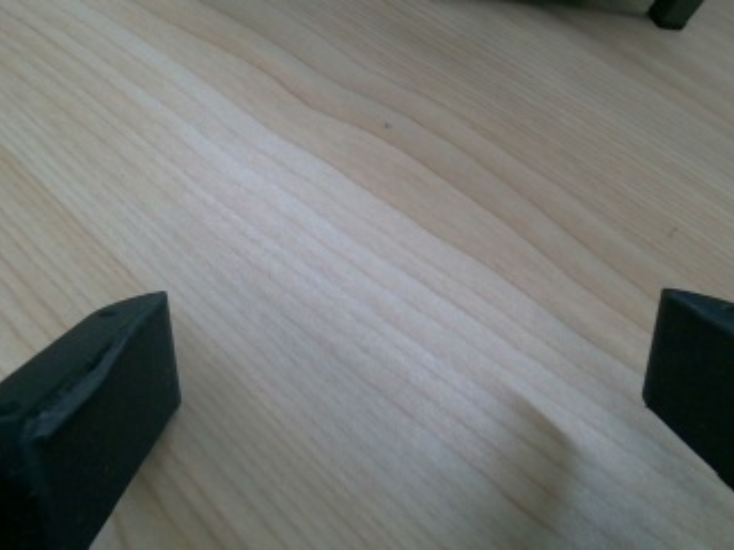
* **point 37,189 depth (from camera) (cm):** 12.5
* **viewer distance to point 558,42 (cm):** 18.7
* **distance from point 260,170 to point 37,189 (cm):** 5.6
